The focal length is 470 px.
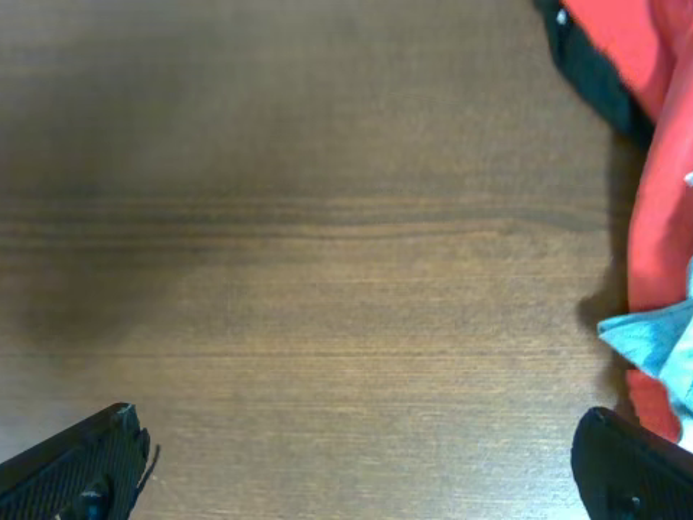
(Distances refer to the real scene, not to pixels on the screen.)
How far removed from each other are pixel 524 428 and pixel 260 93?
0.275m

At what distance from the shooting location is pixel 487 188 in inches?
11.67

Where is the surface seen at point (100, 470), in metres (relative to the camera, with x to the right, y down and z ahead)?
(-0.042, 0.036, 0.081)

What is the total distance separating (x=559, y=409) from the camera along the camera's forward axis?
261 millimetres

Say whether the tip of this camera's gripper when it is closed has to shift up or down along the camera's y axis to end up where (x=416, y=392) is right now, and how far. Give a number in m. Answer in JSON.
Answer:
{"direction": "down", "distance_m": 0.042}

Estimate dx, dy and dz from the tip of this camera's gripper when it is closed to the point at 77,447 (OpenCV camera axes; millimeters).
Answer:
(-45, -5, -20)

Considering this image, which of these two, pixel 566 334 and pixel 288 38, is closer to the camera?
pixel 566 334

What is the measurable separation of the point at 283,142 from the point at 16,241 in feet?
0.638

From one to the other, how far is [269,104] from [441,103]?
0.118 meters

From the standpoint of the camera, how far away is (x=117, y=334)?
0.981 ft

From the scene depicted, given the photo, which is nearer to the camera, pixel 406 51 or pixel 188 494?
pixel 188 494

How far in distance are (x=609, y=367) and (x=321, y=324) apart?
17.0cm

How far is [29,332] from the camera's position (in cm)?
30.6

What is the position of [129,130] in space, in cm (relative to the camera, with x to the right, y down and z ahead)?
(-15.4, -9.2, 33.4)

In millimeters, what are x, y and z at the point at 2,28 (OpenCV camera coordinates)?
(-268, -181, 368)

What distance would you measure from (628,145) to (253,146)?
246 mm

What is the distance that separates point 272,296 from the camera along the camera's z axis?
0.294 metres

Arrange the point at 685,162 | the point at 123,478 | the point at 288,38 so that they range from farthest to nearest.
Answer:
1. the point at 288,38
2. the point at 685,162
3. the point at 123,478

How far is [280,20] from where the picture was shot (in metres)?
0.343

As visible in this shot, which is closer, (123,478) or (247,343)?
(123,478)

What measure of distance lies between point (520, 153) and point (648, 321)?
126mm

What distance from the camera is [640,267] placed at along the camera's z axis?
0.261 m

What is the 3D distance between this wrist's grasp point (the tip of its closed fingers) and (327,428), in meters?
0.189

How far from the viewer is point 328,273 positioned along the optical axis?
294mm

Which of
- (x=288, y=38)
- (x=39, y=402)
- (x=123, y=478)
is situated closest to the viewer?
(x=123, y=478)

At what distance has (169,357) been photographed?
0.959ft

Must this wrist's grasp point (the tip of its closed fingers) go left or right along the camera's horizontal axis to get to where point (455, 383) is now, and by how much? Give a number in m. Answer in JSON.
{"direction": "right", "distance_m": 0.061}
